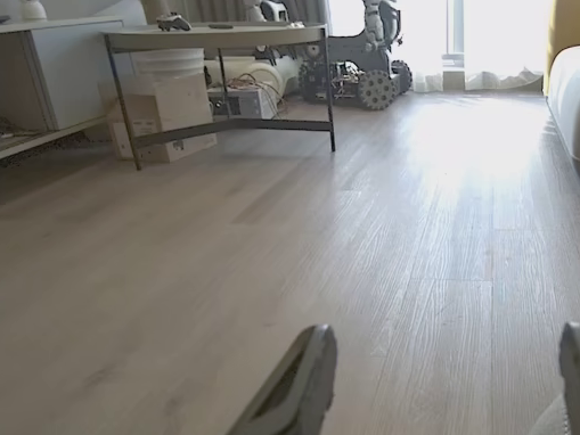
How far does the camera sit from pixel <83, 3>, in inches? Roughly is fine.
114

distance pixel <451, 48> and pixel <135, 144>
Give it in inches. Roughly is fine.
89

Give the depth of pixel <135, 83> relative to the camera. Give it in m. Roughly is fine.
2.33

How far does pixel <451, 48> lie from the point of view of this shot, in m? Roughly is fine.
3.68

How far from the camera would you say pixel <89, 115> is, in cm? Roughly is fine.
236

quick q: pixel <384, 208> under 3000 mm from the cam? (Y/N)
Y

